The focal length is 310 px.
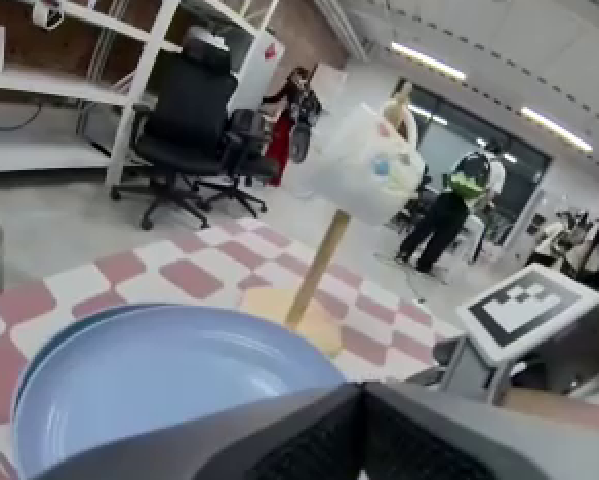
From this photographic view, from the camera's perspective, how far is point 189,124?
198.0 centimetres

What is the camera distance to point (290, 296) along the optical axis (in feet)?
1.610

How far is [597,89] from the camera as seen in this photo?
2.319m

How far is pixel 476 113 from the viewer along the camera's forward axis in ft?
14.073

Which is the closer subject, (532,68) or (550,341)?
(550,341)

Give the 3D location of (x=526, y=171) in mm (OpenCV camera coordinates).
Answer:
(3641, -1135, 4124)

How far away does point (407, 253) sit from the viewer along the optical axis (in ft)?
10.433

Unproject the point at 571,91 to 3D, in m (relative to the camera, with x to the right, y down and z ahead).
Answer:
(3.361, -1.923, 2.756)

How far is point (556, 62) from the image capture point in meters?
2.445

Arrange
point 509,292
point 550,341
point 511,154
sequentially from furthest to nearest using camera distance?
point 511,154 > point 509,292 > point 550,341

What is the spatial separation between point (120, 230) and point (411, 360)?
68.69 inches

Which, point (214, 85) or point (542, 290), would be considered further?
point (214, 85)

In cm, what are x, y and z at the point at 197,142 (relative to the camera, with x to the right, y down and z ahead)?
(-70.2, -65.8, 205.2)

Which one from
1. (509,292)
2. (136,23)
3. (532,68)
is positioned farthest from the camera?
(532,68)

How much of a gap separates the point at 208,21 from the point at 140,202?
1.822 metres

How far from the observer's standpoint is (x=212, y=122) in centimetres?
208.3

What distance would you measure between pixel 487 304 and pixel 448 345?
1.41 inches

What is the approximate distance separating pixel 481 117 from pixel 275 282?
17.047ft

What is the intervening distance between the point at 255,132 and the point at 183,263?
81.49 inches

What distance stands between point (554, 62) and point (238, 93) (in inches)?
137.21

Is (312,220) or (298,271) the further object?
(312,220)

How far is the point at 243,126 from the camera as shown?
2.356 m

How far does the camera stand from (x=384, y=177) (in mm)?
261
